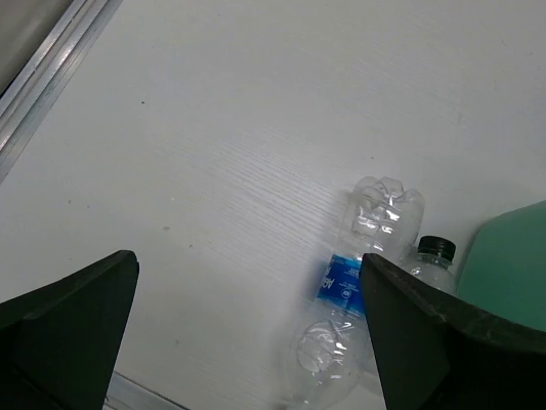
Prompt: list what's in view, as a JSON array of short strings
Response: ["clear plastic bottle with blue label", "clear bottle with black cap", "green object", "white surface", "metal rails", "black gripper fingers"]

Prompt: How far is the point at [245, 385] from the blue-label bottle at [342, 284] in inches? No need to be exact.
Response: 5 in

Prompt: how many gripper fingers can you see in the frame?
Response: Two

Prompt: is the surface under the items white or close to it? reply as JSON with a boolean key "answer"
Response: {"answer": true}

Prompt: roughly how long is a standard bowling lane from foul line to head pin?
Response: About 18 m (60 ft)

